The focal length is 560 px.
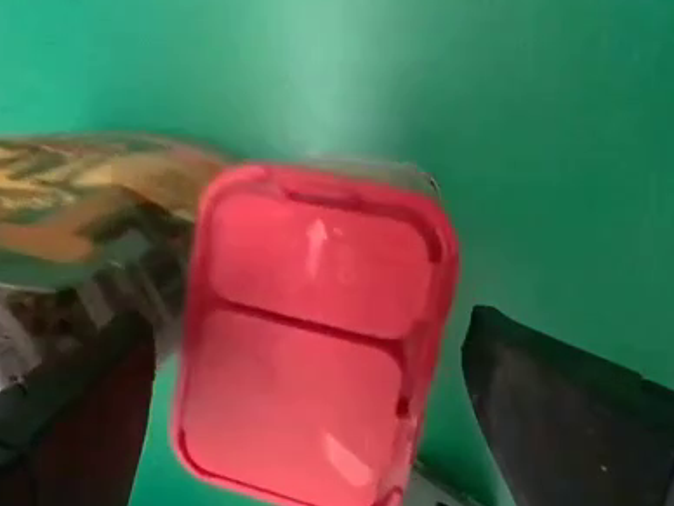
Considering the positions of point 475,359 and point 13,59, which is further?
point 13,59

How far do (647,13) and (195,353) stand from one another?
0.484ft

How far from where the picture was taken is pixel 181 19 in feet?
0.571

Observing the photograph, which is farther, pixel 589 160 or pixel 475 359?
pixel 589 160

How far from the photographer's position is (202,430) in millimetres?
108

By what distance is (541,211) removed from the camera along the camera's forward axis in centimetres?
17.4

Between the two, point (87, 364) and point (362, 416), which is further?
point (362, 416)

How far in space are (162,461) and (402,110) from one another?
0.509 ft

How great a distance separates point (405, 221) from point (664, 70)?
0.109 m

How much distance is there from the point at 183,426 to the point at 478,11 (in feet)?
0.448

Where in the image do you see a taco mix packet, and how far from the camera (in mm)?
[25,207], 85 mm

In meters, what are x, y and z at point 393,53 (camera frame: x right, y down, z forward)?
(0.016, -0.059, 0.169)

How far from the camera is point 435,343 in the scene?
0.102 meters

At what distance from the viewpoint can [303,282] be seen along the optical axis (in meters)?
0.100

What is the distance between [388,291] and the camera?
0.324 feet

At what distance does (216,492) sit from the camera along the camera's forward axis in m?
0.210

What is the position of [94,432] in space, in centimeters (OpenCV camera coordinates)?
(-3.2, 2.4, 7.0)

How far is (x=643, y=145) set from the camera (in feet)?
0.548

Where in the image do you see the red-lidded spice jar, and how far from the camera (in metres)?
[313,339], 0.101 metres
